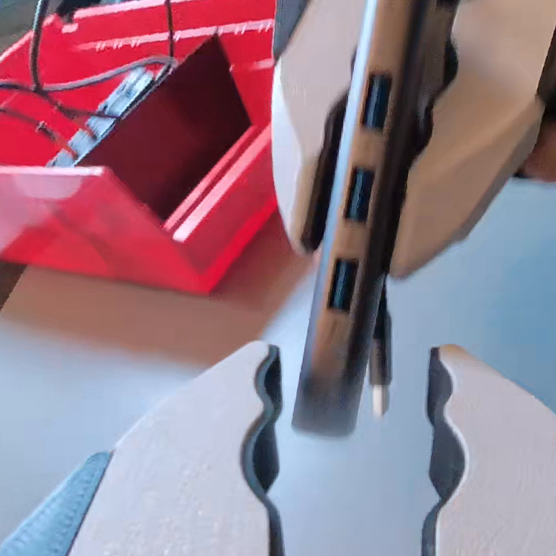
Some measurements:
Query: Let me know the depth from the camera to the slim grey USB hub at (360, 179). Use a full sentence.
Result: The z-distance from the camera to the slim grey USB hub at (360, 179) is 0.134 m.
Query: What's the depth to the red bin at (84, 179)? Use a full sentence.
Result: As far as I can tell, the red bin at (84, 179) is 0.341 m from the camera.
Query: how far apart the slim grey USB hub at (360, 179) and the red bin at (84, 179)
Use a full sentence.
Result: The slim grey USB hub at (360, 179) and the red bin at (84, 179) are 0.239 m apart.
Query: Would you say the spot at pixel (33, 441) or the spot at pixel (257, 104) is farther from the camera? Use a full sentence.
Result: For the spot at pixel (33, 441) versus the spot at pixel (257, 104), the deeper object is the spot at pixel (257, 104).
